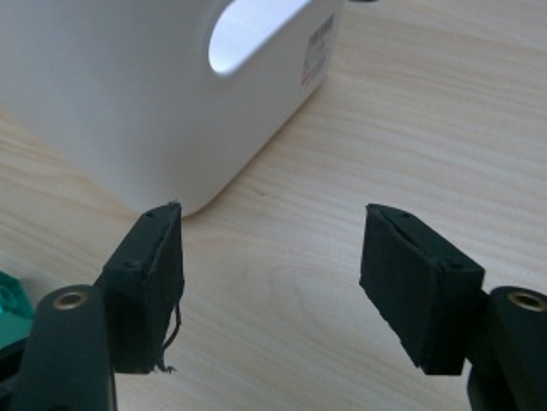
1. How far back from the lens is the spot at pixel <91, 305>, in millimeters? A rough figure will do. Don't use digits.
sixty millimetres
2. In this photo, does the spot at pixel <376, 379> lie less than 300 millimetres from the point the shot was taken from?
yes
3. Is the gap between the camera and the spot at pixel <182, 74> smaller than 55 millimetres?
no
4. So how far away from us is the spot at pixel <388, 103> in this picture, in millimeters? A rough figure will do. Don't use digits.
two hundred forty-nine millimetres
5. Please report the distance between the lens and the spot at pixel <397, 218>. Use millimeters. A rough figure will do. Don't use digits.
ninety-two millimetres
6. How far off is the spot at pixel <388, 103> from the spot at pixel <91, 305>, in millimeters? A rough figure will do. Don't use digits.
two hundred thirty-two millimetres
